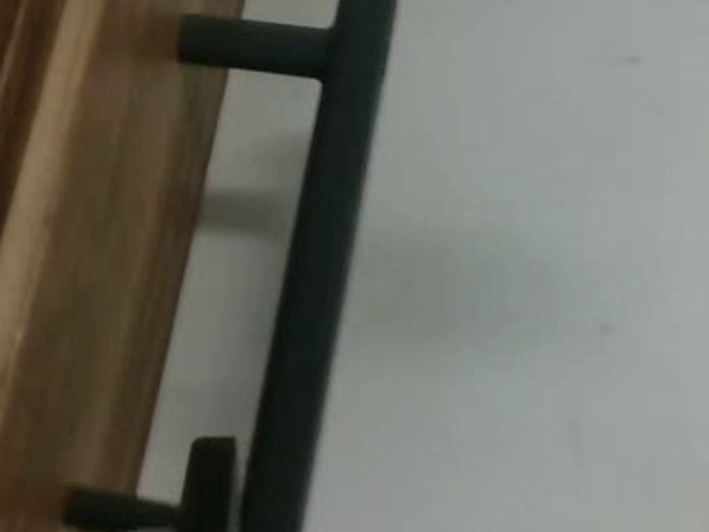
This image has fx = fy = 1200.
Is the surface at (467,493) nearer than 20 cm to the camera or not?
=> No.
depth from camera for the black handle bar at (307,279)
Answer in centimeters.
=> 26.9 cm.
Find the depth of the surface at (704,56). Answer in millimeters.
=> 379 mm.
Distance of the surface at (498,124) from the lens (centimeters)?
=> 38.1 cm.
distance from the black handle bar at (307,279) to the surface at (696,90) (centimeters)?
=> 16.6 cm.
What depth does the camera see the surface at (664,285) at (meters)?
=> 0.358 m.
